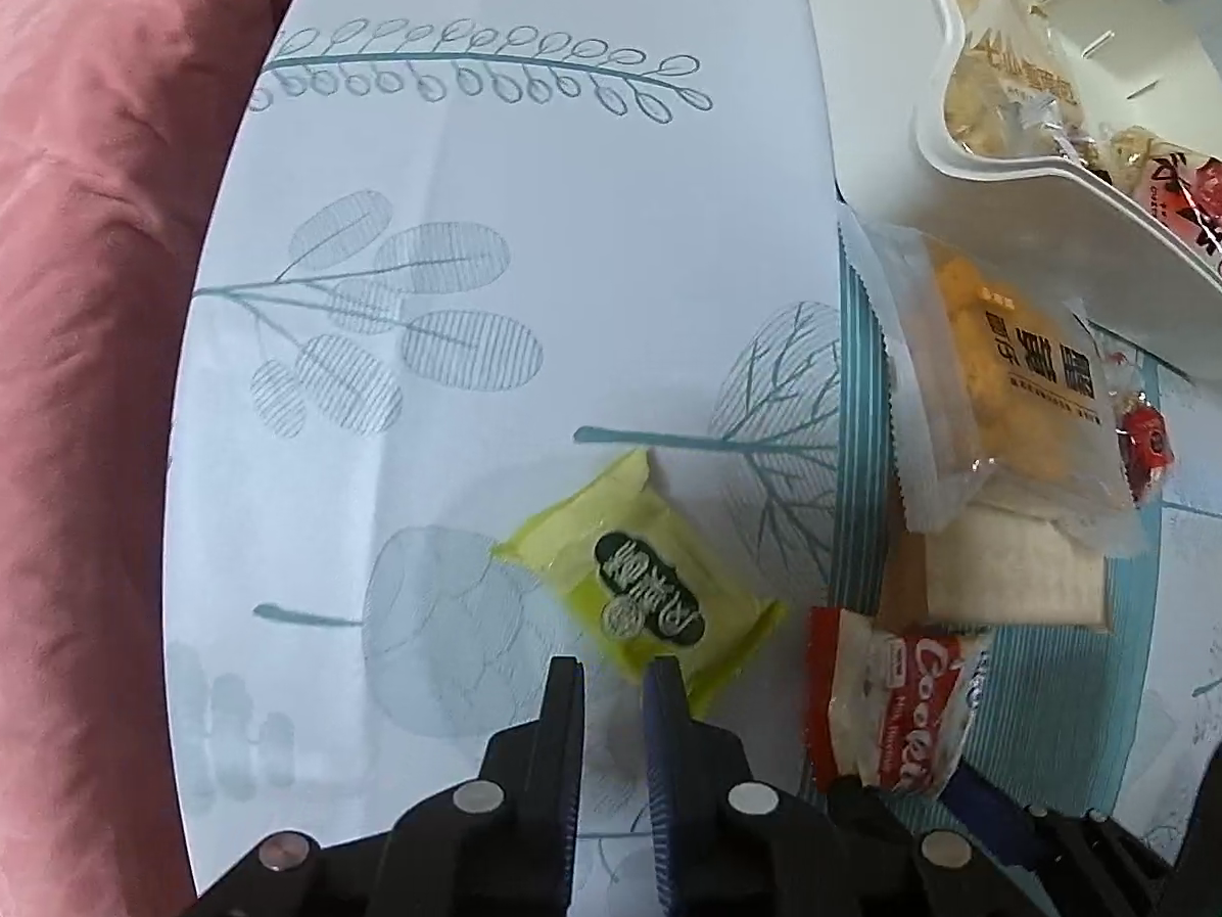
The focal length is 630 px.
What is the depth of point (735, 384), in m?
0.188
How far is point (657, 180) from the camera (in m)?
0.183
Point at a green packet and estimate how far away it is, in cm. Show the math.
Pixel: (614, 548)
Endpoints: (567, 500), (747, 660)
Size in the image = √((747 − 567)² + (660 − 500)²) = 241 px
True size ≈ 6.7 cm
Distance = focal length × true size / size in the image = 630 × 6.7 / 241 = 17.5 cm
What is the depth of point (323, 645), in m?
0.164
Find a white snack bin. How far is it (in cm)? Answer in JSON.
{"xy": [1096, 248], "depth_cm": 15.5}
